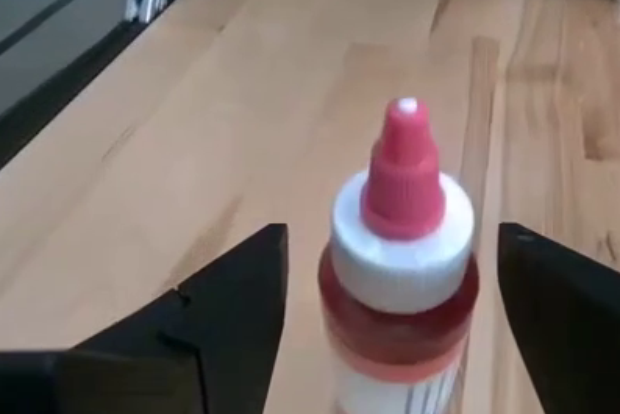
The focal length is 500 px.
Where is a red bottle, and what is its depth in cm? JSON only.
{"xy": [399, 264], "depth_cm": 8.8}
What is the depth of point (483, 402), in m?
0.160
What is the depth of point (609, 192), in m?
0.219
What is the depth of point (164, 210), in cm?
22.2
